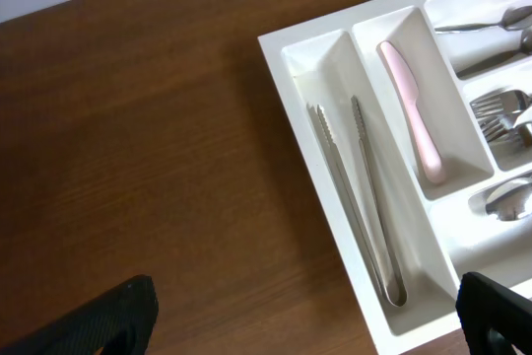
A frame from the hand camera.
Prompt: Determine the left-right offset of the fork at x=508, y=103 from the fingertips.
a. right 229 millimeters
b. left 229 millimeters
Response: a

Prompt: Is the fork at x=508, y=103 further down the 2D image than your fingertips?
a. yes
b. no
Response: b

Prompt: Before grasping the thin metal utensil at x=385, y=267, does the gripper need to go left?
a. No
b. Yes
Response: a

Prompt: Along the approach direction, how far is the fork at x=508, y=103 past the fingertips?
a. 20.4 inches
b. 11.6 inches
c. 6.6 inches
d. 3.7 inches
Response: b

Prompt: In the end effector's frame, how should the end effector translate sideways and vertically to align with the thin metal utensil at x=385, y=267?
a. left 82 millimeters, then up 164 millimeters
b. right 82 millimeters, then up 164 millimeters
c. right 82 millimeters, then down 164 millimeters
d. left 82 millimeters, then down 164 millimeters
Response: c

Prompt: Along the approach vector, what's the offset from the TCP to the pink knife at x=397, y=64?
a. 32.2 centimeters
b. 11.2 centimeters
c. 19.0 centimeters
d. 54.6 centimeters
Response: a

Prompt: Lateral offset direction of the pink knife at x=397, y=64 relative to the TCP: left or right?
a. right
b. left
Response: a

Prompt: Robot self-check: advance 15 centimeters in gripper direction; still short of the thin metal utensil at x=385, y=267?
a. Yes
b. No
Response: a

